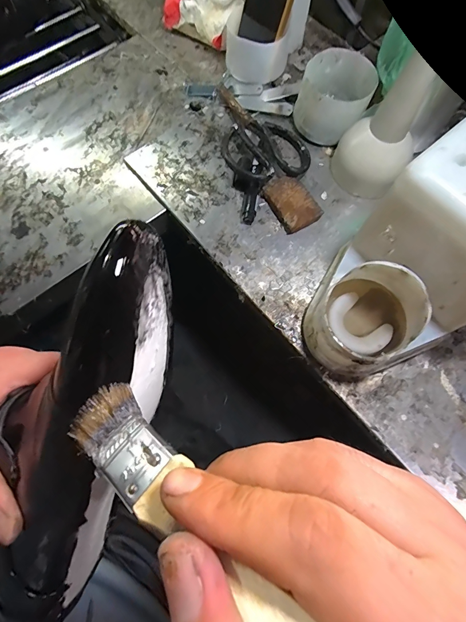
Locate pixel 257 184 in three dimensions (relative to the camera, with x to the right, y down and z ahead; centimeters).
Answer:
(3.0, -15.5, 40.6)

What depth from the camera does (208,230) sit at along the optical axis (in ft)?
1.330

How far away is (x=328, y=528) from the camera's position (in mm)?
80

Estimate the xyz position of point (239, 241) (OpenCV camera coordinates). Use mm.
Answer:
(8, -84, 400)

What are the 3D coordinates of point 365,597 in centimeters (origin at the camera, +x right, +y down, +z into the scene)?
(2.9, 6.3, 7.3)

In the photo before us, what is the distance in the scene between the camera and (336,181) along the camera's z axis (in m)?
0.429

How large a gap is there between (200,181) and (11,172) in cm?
25.2

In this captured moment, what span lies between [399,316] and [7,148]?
0.546 metres

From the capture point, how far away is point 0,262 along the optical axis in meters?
0.392

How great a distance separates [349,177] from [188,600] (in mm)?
440

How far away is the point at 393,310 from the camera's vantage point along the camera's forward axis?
353 millimetres

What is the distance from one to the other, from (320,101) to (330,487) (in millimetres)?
427

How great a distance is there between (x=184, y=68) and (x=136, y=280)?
500mm

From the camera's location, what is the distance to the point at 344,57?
0.417 meters

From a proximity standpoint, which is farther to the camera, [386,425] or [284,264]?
[284,264]

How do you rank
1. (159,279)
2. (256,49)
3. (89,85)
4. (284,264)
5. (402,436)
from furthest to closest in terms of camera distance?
(89,85)
(256,49)
(284,264)
(402,436)
(159,279)

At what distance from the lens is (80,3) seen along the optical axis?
63.4cm

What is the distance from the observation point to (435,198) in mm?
244

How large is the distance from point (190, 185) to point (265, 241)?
0.407ft

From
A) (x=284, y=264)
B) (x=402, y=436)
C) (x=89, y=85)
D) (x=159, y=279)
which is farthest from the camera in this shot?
(x=89, y=85)

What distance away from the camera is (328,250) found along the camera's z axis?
40.1 centimetres

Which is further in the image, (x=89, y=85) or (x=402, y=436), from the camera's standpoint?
(x=89, y=85)

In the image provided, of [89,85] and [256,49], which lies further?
[89,85]
